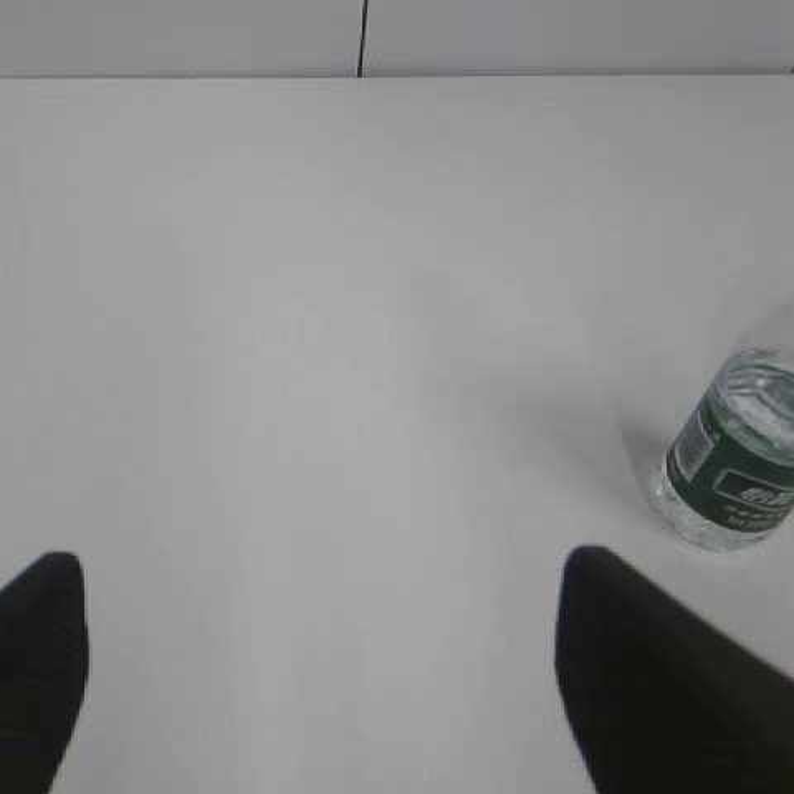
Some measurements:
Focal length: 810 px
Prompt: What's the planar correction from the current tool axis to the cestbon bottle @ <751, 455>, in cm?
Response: Right: 18.7 cm, then down: 8.5 cm.

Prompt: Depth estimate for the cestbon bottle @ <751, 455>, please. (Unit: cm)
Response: 35.2 cm.

